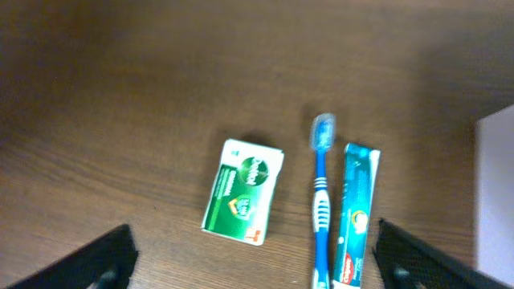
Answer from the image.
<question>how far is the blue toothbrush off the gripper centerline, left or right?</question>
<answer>Right 6.6 cm.</answer>
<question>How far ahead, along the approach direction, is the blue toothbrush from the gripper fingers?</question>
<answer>16.8 cm.</answer>
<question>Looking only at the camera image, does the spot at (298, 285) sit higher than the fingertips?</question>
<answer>No.</answer>
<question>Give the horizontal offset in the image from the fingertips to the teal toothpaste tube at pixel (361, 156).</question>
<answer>Right 10.0 cm.</answer>
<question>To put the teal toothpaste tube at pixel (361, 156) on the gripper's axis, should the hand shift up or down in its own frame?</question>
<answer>Down.</answer>
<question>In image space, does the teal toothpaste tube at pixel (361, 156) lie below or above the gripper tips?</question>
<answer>Above.</answer>
